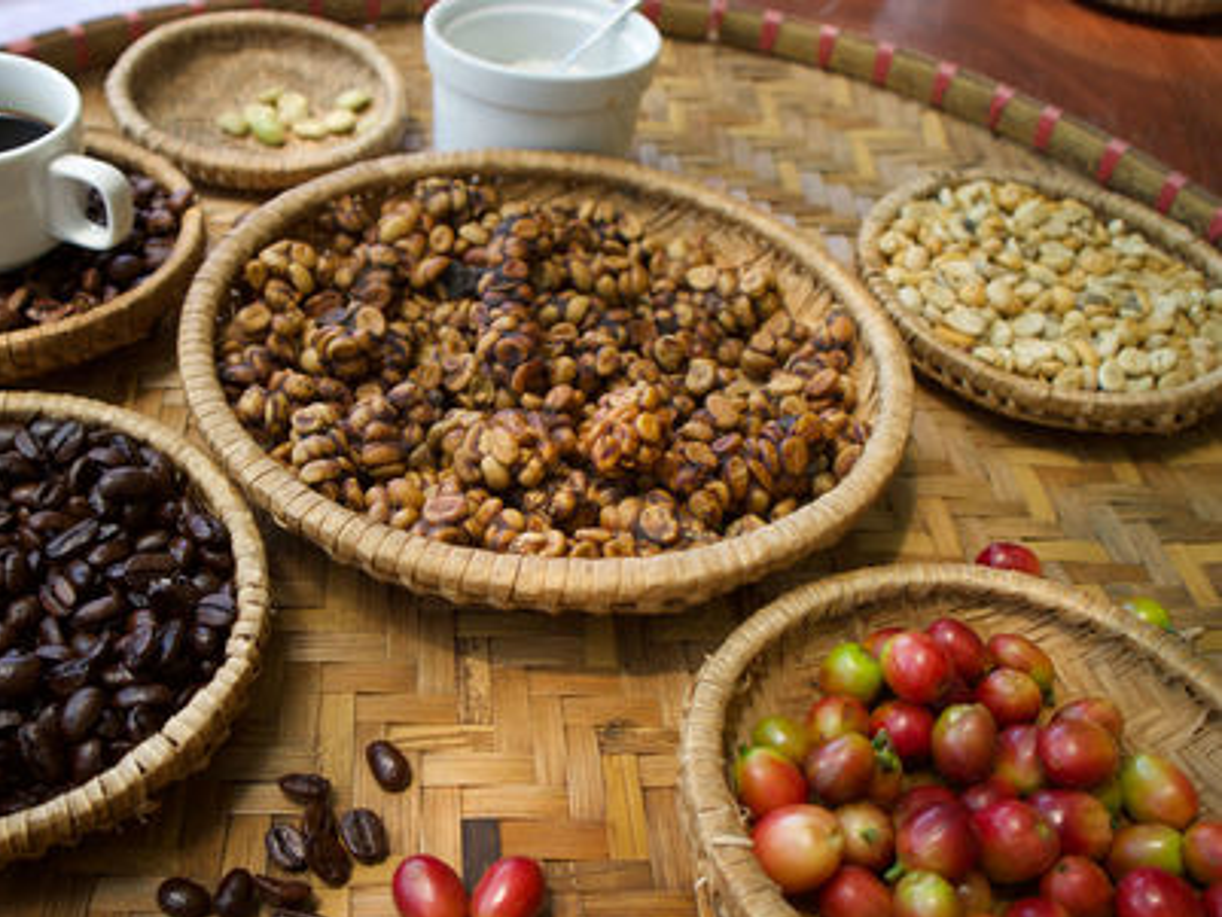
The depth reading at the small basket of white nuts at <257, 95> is 62.8cm.
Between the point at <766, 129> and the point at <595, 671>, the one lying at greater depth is the point at <766, 129>.
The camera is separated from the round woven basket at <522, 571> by 39.5cm.
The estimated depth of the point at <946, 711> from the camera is 39.1cm.
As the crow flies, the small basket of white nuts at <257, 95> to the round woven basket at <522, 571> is 31.0cm.
